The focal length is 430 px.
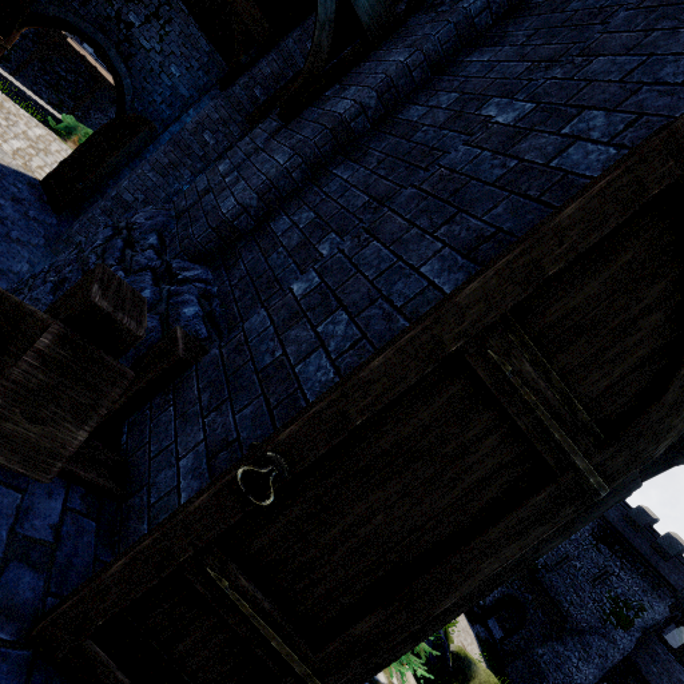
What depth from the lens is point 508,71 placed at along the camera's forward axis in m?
3.27

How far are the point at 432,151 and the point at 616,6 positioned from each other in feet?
5.18

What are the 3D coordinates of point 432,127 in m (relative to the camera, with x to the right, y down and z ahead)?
(0.72, -1.75, 3.40)

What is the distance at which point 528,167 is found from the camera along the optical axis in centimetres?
201

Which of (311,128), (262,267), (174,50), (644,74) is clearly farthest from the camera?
(174,50)

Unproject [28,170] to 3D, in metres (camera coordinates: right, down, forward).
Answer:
(-8.63, -4.76, 11.01)

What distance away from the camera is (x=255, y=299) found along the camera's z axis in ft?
10.8

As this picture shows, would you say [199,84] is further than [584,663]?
No

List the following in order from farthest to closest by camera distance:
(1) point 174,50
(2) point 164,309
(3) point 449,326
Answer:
(1) point 174,50 > (2) point 164,309 > (3) point 449,326

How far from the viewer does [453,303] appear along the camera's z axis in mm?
1314

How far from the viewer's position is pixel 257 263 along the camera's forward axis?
144 inches

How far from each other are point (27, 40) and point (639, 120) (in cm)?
3343

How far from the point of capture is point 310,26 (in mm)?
8691

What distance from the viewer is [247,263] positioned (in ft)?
12.3

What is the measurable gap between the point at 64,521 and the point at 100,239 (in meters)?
3.81

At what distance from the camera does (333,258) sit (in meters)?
2.46

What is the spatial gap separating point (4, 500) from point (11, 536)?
153mm

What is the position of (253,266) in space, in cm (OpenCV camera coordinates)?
(-79, -68, 366)

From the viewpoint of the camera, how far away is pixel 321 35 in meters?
4.49

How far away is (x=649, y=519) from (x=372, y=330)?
4531 centimetres

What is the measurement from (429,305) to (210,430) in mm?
1222

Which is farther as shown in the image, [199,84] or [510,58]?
[199,84]

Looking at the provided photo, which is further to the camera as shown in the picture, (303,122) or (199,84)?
(199,84)
